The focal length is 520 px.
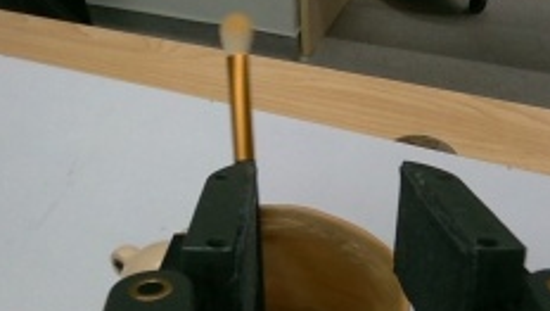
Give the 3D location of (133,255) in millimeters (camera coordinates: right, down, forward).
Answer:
(-40, 28, 145)

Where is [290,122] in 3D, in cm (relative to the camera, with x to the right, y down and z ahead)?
(1.0, -2.2, 34.4)

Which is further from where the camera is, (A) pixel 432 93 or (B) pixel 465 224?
(A) pixel 432 93

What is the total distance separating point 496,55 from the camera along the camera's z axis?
1531mm

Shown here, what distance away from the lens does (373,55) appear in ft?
5.152

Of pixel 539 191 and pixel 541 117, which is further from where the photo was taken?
pixel 541 117

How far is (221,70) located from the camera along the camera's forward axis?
433 millimetres

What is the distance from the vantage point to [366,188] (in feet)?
0.964

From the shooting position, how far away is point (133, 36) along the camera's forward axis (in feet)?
1.607

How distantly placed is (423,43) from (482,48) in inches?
6.92

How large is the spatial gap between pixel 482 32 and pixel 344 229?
164.9cm

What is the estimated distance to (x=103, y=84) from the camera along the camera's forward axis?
0.396m

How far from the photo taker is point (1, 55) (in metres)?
0.441

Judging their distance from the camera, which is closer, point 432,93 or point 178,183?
point 178,183

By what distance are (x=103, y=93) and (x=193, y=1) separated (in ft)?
4.205

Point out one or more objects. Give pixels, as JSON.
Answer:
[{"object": "orange stick", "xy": [240, 103]}]

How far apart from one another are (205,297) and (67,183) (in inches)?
10.46

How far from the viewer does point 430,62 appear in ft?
4.983
